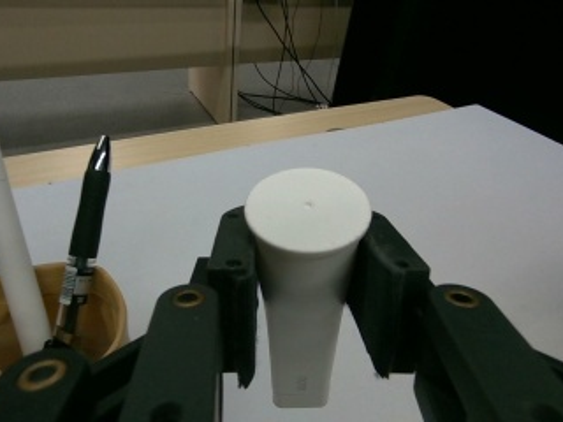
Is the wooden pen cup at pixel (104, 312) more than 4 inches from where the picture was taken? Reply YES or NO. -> YES
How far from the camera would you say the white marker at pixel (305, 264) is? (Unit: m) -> approx. 0.081 meters
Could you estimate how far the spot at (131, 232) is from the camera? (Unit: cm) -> approx. 30.3 centimeters
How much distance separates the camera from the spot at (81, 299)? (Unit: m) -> approx. 0.160 meters
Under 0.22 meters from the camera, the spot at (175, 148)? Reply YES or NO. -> NO
